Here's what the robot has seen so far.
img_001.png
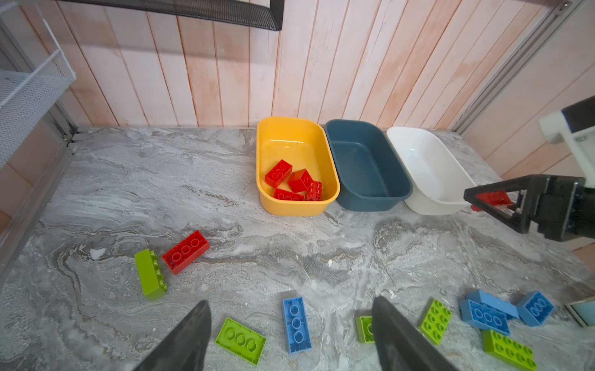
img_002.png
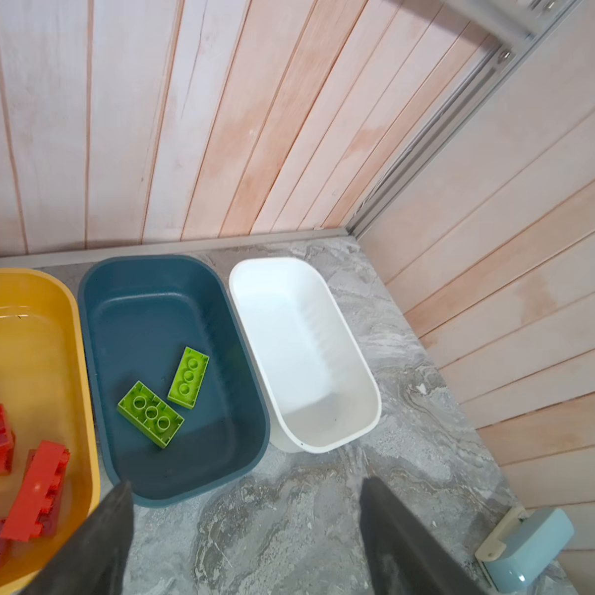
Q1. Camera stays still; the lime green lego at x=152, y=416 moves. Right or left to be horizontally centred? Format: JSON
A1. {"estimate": "right"}

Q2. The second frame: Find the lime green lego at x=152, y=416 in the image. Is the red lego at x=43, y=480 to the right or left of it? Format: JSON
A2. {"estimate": "left"}

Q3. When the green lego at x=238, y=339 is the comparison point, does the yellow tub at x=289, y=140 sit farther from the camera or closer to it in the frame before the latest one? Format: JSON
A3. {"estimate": "farther"}

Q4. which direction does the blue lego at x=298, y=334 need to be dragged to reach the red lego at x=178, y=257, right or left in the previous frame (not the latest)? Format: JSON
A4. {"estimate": "left"}

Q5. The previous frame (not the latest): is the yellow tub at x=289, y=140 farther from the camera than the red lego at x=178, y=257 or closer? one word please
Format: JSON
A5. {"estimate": "farther"}

